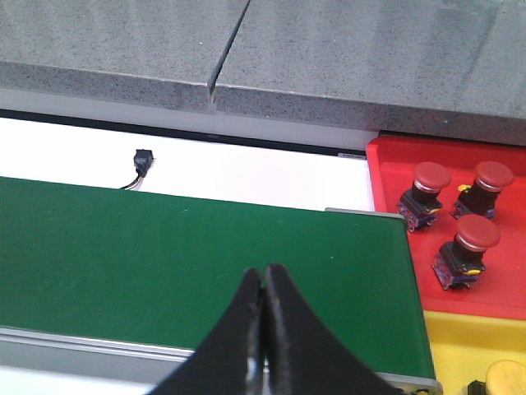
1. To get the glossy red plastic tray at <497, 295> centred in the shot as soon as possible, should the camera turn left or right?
Right.
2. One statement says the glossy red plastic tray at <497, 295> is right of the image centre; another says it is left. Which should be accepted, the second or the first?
The first.
